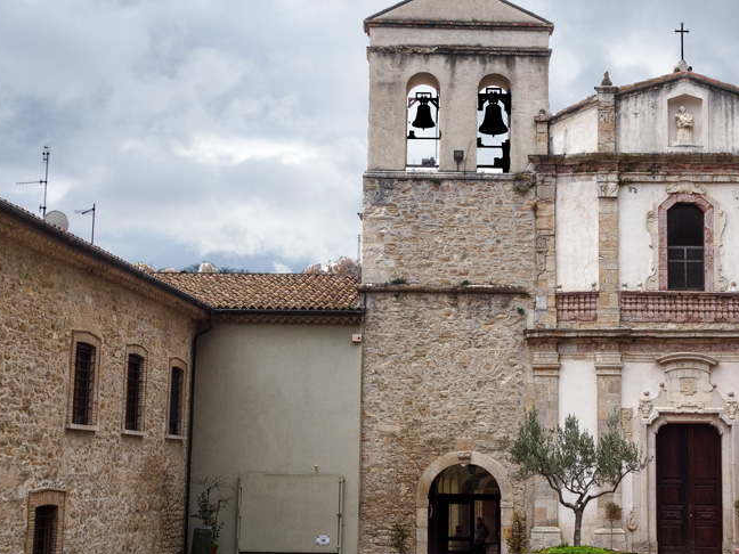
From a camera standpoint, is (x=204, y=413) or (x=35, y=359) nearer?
(x=35, y=359)

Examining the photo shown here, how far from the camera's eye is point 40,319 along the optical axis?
53.9 feet

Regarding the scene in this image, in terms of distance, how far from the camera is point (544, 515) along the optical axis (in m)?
21.3

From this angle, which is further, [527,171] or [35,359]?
[527,171]

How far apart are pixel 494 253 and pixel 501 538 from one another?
573 cm

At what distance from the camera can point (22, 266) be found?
15.9m

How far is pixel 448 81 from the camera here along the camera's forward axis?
76.1 ft

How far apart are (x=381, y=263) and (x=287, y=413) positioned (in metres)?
3.60

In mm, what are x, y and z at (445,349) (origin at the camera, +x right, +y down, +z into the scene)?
(1545, 1471, 22230)

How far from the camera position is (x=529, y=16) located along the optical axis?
23.2 m

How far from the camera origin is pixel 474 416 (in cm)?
2197

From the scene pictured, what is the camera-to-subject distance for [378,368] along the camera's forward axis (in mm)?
22377

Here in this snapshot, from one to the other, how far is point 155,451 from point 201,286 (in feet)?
15.0

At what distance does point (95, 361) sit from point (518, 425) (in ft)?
27.6

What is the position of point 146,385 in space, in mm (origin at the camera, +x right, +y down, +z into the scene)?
(-4008, 1973, 20253)

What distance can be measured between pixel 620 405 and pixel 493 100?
7.03m

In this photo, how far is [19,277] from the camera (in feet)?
52.0

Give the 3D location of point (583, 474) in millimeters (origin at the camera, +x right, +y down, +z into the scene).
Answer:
(3581, 3318, 18117)

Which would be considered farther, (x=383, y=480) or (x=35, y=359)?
(x=383, y=480)

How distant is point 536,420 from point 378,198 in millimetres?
5776

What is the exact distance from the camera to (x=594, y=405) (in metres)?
21.6
